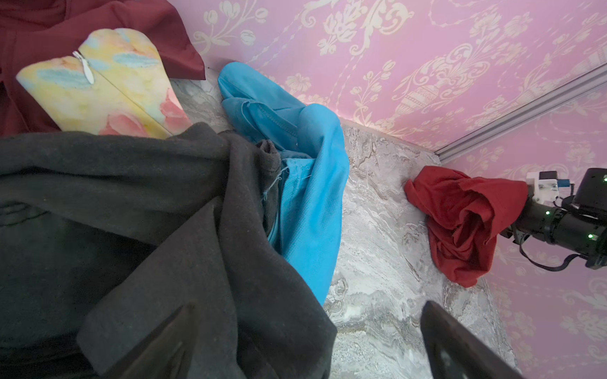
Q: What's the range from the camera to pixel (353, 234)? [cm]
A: 41.7
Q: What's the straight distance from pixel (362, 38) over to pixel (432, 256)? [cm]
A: 44.4
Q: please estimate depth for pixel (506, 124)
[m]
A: 0.645
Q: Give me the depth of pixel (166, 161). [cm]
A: 14.9
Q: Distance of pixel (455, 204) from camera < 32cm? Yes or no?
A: No
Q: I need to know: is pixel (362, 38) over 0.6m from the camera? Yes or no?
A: No
